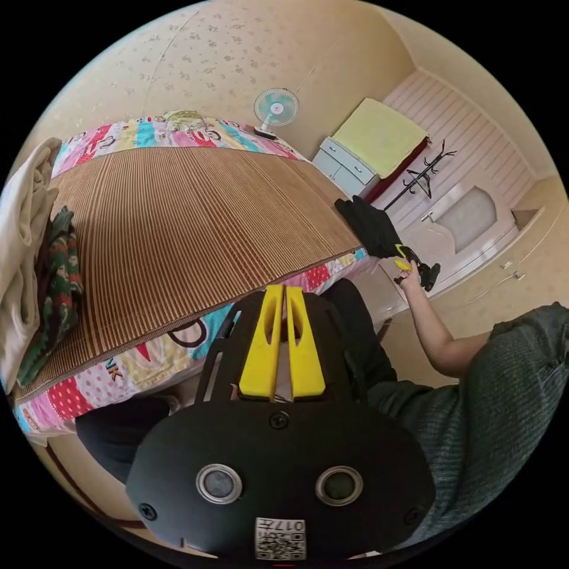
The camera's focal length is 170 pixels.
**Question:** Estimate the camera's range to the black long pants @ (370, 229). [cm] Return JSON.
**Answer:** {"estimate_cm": 80.0}

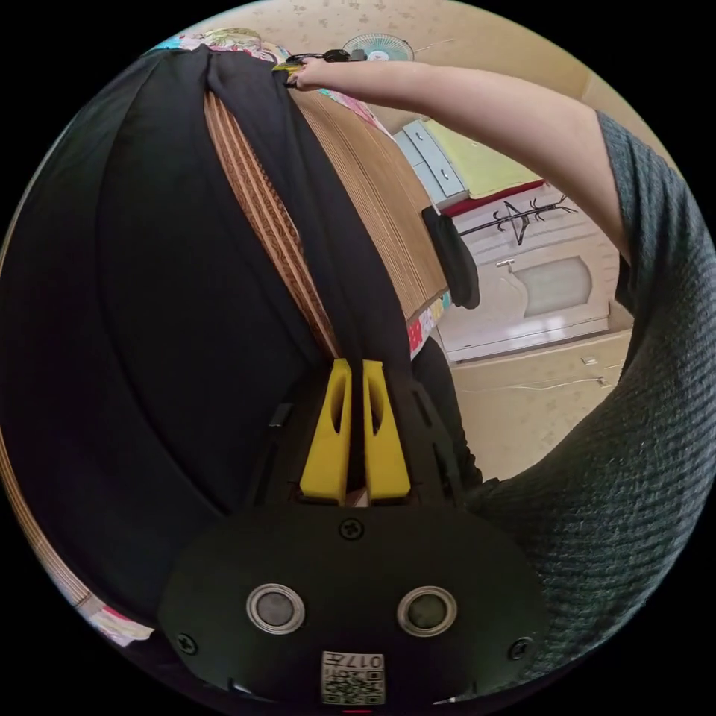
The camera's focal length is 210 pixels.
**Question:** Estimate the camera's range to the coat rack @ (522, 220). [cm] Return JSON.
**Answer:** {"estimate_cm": 147.9}

